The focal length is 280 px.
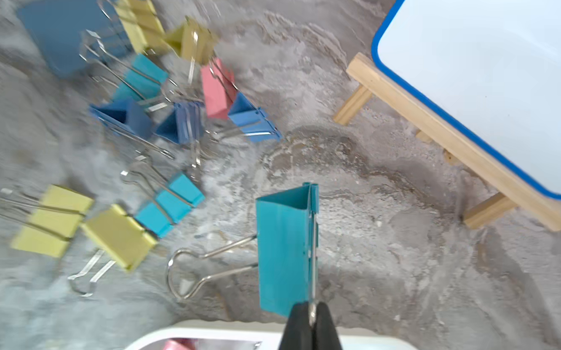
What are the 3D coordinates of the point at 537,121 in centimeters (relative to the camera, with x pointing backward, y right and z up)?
(-19.5, 20.0, 3.8)

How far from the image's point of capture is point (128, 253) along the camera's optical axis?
25.8 centimetres

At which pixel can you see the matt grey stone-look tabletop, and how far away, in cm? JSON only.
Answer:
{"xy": [405, 279], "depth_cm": 28.9}

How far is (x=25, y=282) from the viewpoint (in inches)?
10.63

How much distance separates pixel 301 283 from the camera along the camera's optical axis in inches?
4.55

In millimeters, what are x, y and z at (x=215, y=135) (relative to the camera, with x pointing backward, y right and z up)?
(-303, -65, 40)

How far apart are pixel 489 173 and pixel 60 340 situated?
1.255ft

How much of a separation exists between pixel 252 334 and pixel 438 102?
0.226 meters

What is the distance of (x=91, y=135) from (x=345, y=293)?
28.7 centimetres

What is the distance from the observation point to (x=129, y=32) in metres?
0.286

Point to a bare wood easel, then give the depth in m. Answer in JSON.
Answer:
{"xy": [449, 143], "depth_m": 0.229}

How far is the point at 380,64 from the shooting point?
9.29 inches

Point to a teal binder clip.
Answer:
(285, 253)

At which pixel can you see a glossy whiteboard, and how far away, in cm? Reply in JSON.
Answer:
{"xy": [558, 38], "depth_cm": 16.1}

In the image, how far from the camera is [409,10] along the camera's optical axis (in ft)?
0.655

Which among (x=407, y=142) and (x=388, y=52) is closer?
(x=388, y=52)

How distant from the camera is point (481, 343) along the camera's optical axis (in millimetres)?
283

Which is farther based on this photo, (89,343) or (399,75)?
(89,343)

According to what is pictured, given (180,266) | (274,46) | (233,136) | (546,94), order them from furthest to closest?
(274,46) > (233,136) > (180,266) > (546,94)

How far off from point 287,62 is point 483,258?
1.003 feet

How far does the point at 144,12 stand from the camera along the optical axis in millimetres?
287
